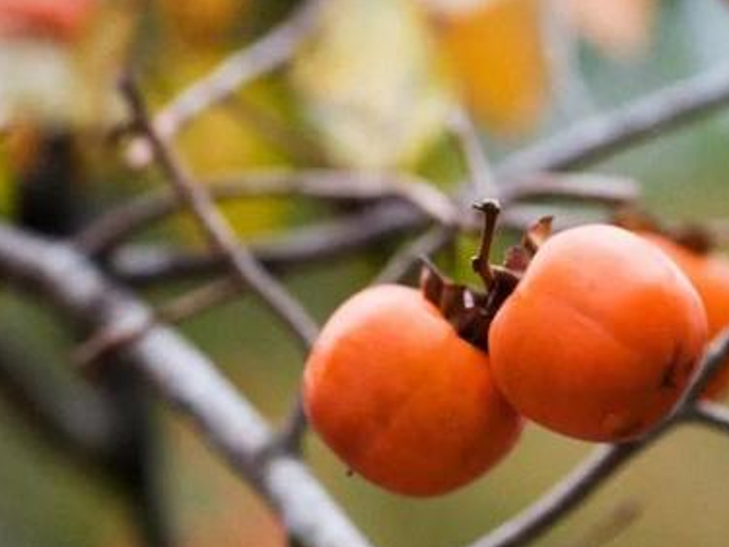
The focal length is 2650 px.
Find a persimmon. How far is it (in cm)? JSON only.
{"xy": [597, 335], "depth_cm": 71.5}
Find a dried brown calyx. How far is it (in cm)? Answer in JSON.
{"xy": [490, 275], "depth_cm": 74.8}
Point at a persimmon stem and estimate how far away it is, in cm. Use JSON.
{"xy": [486, 240], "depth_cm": 72.3}
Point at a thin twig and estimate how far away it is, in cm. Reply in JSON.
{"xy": [572, 485], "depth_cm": 77.4}
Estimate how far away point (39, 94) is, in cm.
129.8
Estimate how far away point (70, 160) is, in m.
1.383
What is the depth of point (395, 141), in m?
1.197
